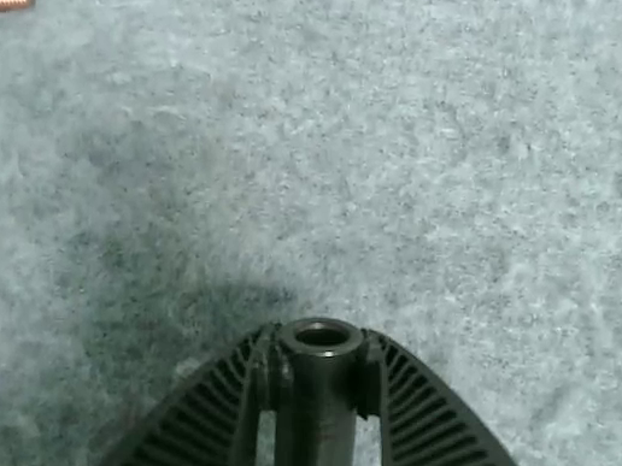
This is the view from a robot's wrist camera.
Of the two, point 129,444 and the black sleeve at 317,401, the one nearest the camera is point 129,444.
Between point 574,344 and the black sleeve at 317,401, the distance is 96 mm.
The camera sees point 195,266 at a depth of 179 mm.
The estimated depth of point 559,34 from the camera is 232 mm.
